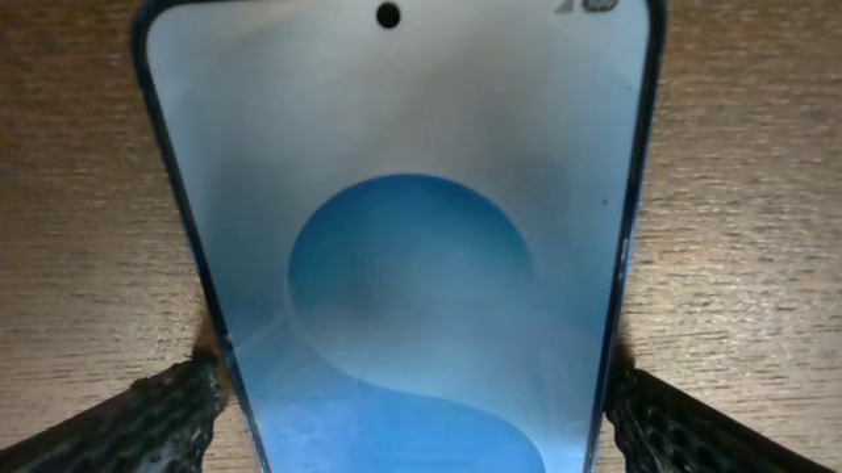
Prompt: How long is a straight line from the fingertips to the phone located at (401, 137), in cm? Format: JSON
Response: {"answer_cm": 5.7}

